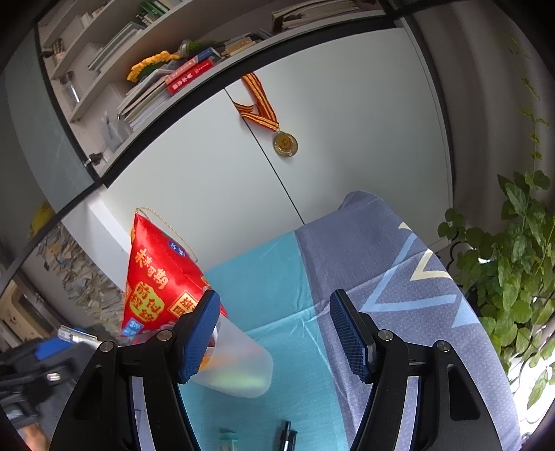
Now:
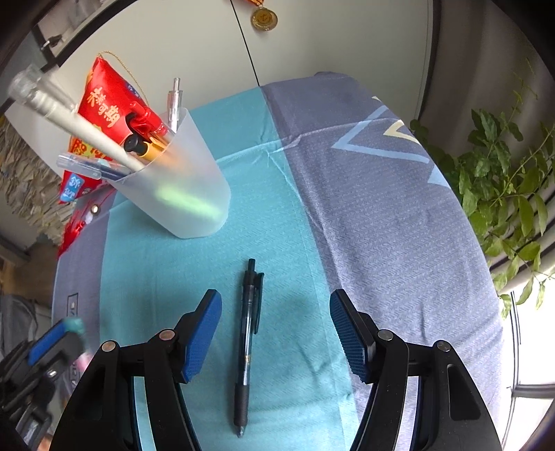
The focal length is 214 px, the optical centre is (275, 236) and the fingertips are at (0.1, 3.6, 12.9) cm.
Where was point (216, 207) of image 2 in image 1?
[260, 377]
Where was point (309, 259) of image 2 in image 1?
[334, 421]
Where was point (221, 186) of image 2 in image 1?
[264, 359]
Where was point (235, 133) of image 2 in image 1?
[274, 294]
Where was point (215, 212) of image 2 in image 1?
[260, 381]
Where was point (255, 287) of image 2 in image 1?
[290, 442]
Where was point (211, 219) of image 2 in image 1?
[256, 387]
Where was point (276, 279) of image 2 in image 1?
[307, 435]
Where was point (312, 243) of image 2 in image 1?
[337, 409]
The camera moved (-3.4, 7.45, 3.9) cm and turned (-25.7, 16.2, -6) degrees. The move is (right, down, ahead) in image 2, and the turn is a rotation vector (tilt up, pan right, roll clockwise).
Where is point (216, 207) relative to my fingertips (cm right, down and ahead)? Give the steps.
Same point in image 1: (260, 377)
Lens distortion: too large to triangulate
Depth ≈ 17.8 cm
Right of the camera ≈ -5.1 cm
Down from the camera ≈ -2.5 cm
Offset = (right, down, depth) - fingertips = (-5.1, -2.5, 17.8) - (0.1, 3.6, 12.9) = (-5.2, -6.1, 4.9) cm
Between the fingers? no
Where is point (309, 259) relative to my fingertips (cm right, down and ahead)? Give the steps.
Same point in image 1: (334, 421)
Lens distortion: too large to triangulate
Depth ≈ 15.8 cm
Right of the camera = (x - centre x) * depth / focal length = (309 - 275) * 15.8 / 214 = 2.5 cm
Down from the camera = (y - centre y) * depth / focal length = (259 - 236) * 15.8 / 214 = 1.7 cm
Offset = (right, down, depth) - fingertips = (2.5, 1.7, 15.8) - (0.1, 3.6, 12.9) = (2.4, -1.9, 2.9) cm
Between the fingers? no
